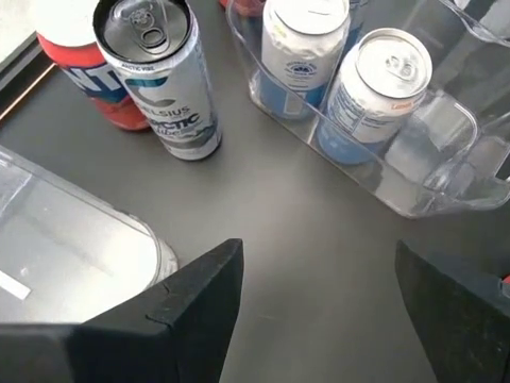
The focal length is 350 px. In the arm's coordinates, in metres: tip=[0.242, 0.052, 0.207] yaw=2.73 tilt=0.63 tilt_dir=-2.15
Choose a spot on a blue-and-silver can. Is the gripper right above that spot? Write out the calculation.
Blue-and-silver can: pixel (146, 28)
Going straight down, the gripper lands at: (277, 278)
Gap right in the picture ≈ -0.088 m
Gap up in the picture ≈ 0.131 m
Picture right, in the arm's axes = (cos(yaw), sin(yaw)) = (cos(2.73), sin(2.73)) = (-0.916, 0.400)
Picture up, in the arm's axes = (-sin(yaw), cos(yaw)) = (-0.400, -0.916)
Move = gap right · picture right + gap up · picture up = -0.088 · (-0.916, 0.400) + 0.131 · (-0.400, -0.916) = (0.028, -0.155) m
New position = tip + move = (0.242, 0.052) + (0.028, -0.155) = (0.270, -0.103) m
Distance to move = √(0.028² + (-0.155)²) = 0.158 m
Lined up (within 0.02 m)? 0.158 ≥ 0.02, so no
